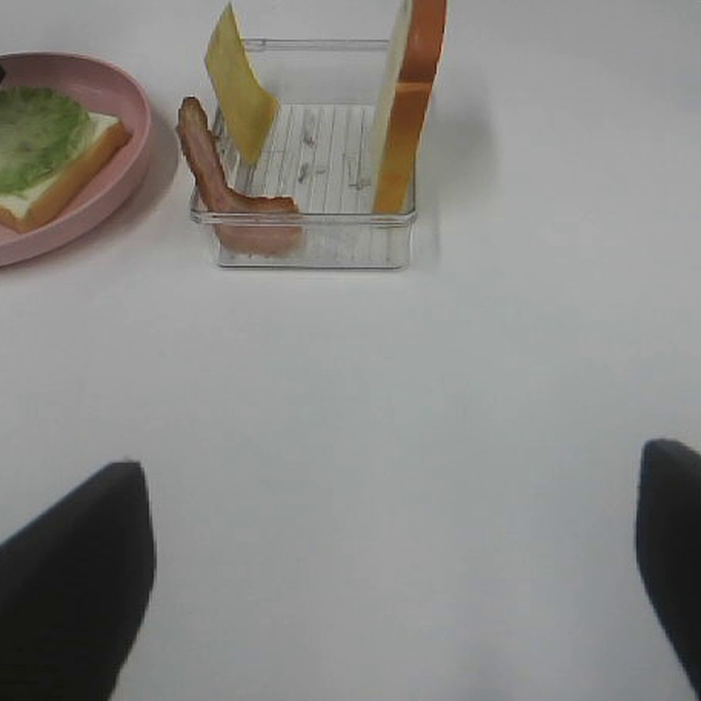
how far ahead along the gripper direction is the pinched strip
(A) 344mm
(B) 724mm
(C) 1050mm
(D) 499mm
(A) 344mm
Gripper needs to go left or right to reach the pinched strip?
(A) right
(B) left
(B) left
